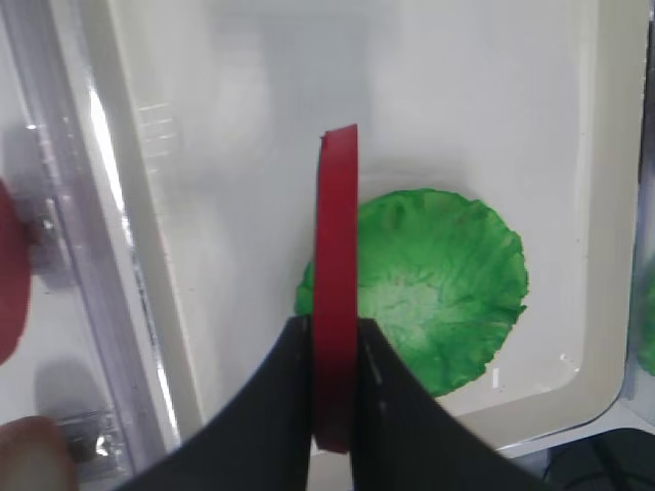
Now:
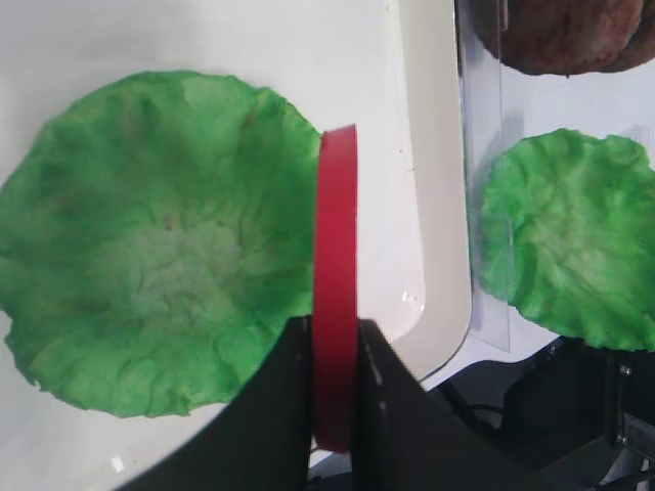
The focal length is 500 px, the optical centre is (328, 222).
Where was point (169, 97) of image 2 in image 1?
[413, 205]
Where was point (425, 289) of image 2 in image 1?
[582, 355]
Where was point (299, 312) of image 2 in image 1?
[473, 354]
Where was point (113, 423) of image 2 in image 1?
hidden
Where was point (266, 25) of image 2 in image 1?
[483, 149]
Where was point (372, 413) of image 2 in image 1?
on the gripper
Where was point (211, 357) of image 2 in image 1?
hidden
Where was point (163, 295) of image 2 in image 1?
[385, 325]
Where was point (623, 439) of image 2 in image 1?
out of view
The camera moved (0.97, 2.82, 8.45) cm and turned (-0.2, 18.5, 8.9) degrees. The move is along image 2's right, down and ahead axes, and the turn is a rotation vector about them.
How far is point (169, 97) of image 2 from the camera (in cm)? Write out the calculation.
Same point in image 1: (413, 205)
Lens distortion: small
Without the rotation = (413, 205) rotated by (0.2, -18.5, -8.9) degrees = (247, 203)
Shift in y = 203 - 97 = 106 px
Pixels from centre = 203 - 222 = -19 px
Depth = (focal length * move down - pixels from centre * move ahead) / shift = (500 * 2.82 - (-19) * 8.45) / 106 = (1410 - (-160.55)) / 106 = 1570.55 / 106 = 14.8 cm
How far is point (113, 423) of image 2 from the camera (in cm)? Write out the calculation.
Same point in image 1: hidden, so can't triangulate
Depth by eye: about 19.0 cm
